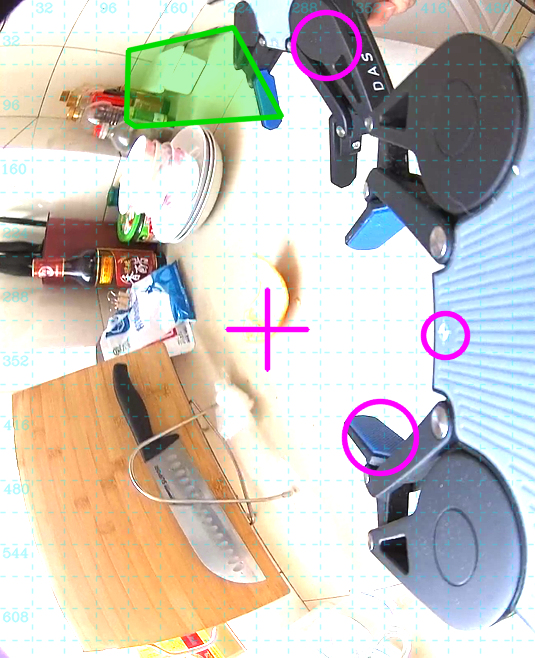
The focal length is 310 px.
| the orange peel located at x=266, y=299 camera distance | 30.9 cm. |
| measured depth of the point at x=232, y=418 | 31.3 cm. |
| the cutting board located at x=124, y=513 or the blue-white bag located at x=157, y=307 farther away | The blue-white bag. |
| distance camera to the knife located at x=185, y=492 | 27.6 cm. |
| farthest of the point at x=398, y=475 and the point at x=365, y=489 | The point at x=365, y=489. |
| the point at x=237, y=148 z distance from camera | 35.0 cm. |
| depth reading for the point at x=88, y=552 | 21.2 cm. |
